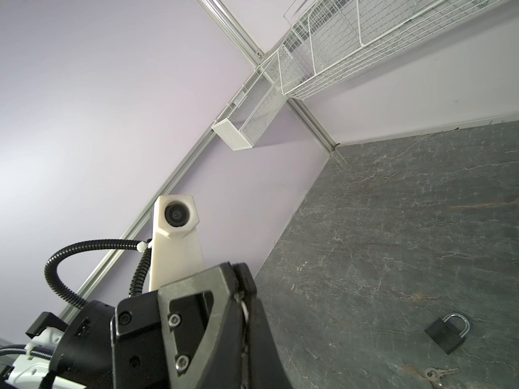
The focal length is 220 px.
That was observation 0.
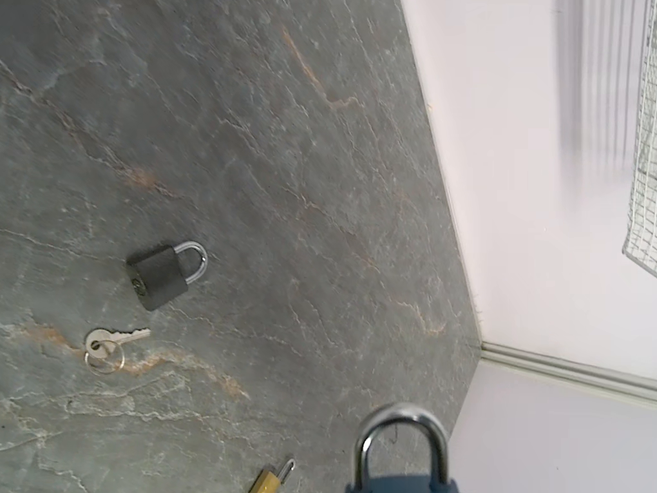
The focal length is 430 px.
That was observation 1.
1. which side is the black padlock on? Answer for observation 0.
right
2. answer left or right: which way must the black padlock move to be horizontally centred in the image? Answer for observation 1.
right
